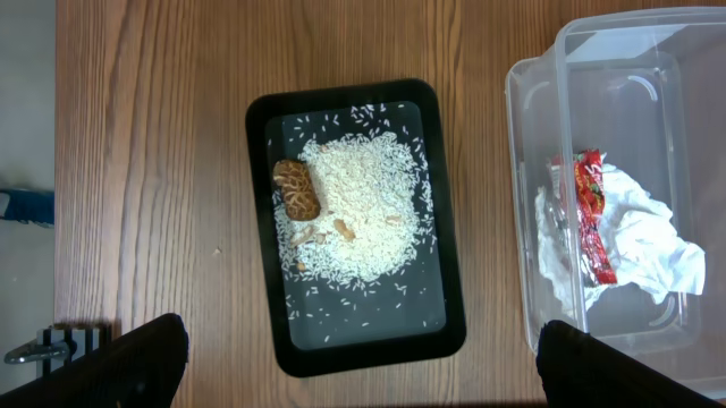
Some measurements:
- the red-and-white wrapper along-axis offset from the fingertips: 253 mm.
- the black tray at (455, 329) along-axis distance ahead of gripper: 225 mm.
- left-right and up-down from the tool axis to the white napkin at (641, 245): Right 290 mm, down 133 mm.
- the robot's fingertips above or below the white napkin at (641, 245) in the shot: Below.
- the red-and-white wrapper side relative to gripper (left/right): Right.
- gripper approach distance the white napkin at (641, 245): 254 mm.
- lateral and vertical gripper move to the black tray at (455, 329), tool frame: Right 98 mm, down 221 mm.
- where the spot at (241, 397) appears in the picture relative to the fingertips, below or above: Below.
